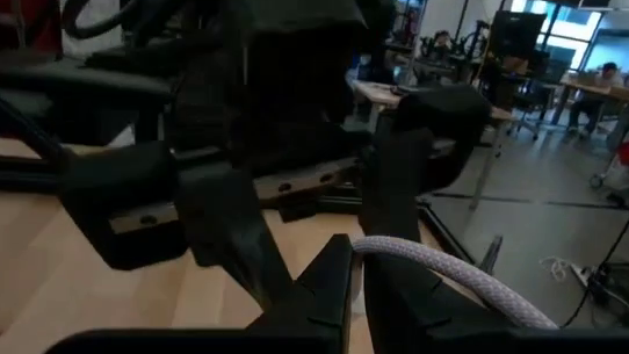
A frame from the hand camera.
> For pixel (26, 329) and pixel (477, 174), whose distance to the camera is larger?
Pixel (477, 174).
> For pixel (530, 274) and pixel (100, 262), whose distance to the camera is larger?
Pixel (530, 274).
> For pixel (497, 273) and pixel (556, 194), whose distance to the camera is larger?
Pixel (556, 194).
